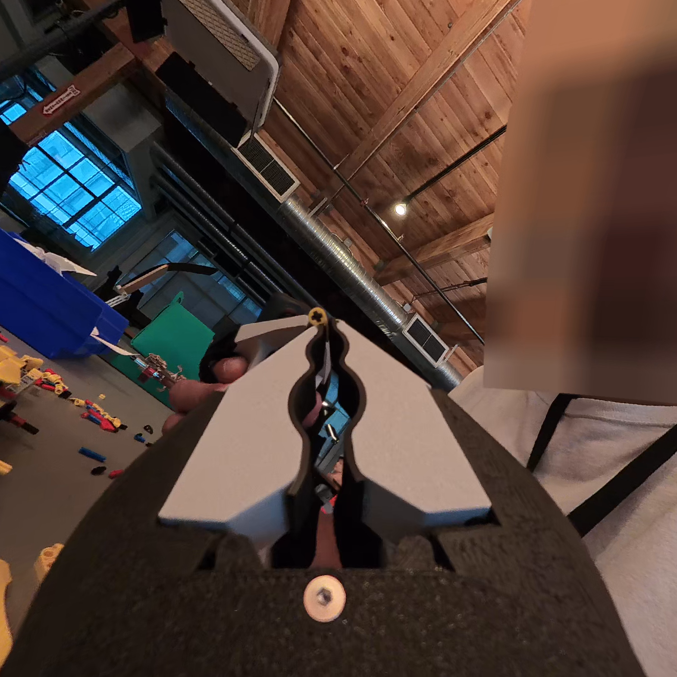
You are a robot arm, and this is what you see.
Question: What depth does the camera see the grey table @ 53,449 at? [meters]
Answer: 0.283 meters

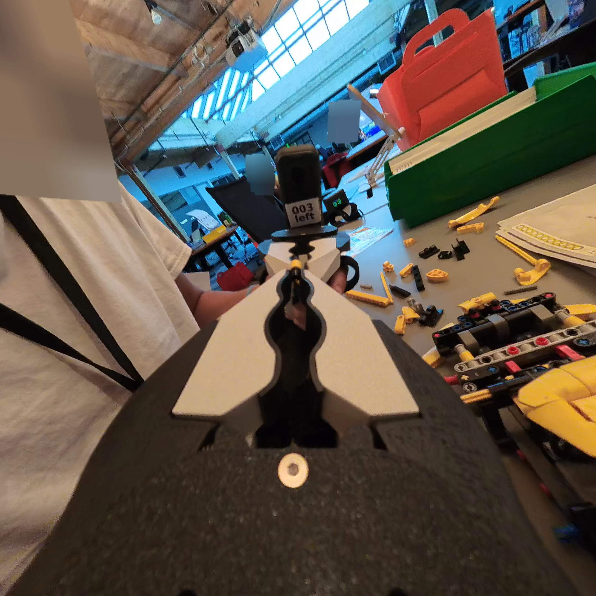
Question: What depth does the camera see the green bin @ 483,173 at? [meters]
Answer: 0.384 meters

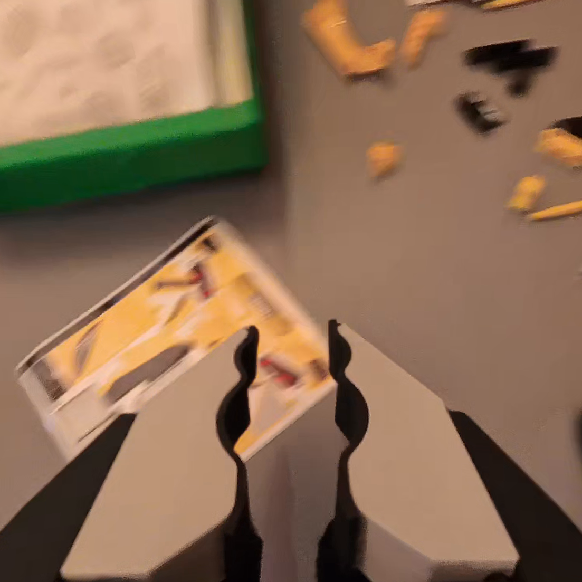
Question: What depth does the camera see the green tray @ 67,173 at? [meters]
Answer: 0.221 meters

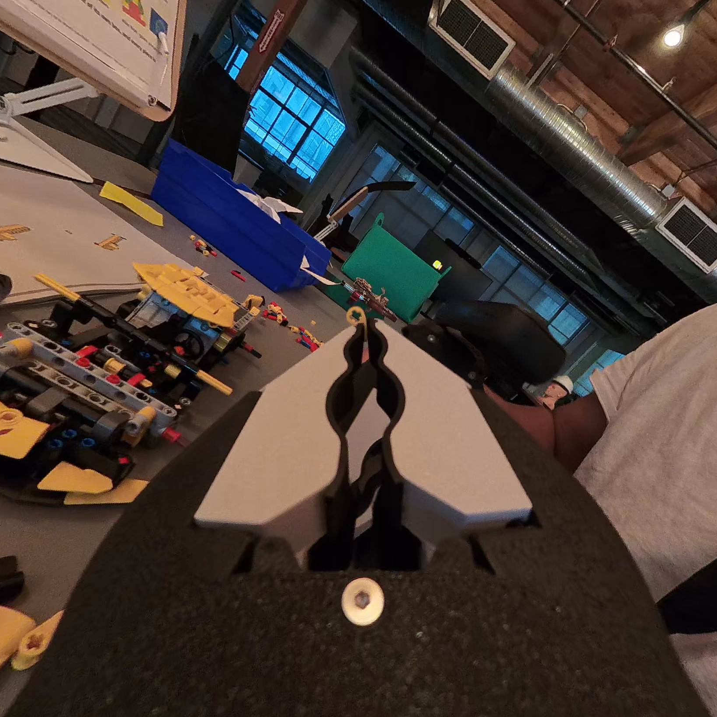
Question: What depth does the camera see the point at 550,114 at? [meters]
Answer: 3.072 meters

